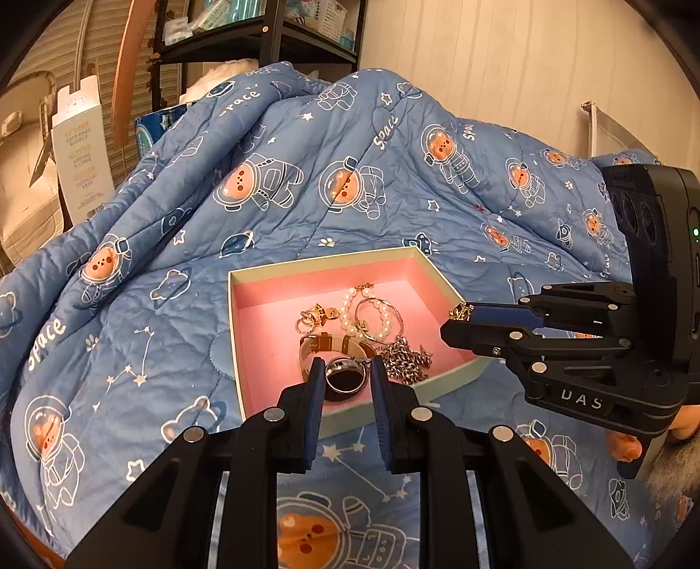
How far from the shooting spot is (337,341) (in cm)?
22.9

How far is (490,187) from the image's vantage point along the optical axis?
423 millimetres

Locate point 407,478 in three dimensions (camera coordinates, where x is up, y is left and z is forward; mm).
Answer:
(-130, -41, 155)

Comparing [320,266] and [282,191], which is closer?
[320,266]

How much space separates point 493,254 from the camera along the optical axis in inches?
15.49

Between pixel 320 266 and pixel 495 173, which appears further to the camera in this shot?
pixel 495 173

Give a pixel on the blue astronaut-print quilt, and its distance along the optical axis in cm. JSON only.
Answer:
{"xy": [306, 184], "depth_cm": 33.4}

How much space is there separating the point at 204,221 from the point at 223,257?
5.2cm

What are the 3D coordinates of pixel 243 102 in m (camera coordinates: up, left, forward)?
(0.288, 0.158, 0.302)

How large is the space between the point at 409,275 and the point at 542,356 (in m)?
0.219

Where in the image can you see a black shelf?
(262, 34)

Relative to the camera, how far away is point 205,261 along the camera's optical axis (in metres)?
0.302

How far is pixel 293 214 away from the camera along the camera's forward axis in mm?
345

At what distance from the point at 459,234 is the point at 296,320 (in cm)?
30.4

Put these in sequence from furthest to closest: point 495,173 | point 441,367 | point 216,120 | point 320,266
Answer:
1. point 495,173
2. point 216,120
3. point 320,266
4. point 441,367

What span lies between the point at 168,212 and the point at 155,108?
2.441 ft

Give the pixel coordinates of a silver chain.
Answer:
(403, 358)

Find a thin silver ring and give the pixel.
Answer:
(345, 378)

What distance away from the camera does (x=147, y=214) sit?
23.8cm

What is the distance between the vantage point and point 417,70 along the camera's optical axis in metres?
0.908

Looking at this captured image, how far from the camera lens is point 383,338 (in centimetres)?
24.6
